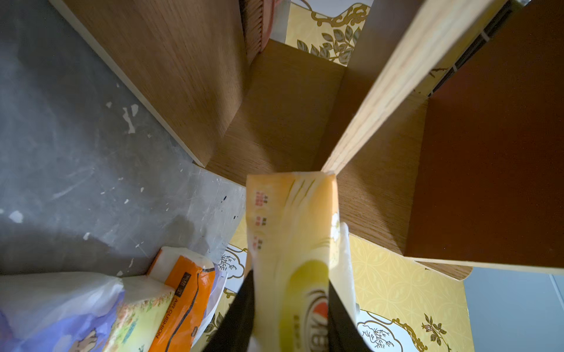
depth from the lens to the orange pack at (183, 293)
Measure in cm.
~26.1 cm.

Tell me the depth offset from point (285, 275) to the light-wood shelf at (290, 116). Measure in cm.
~24.0 cm.

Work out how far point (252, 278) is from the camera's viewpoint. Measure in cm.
~8.4 cm.

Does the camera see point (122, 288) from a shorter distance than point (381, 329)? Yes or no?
Yes.

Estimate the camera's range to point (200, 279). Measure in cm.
~28.2 cm.

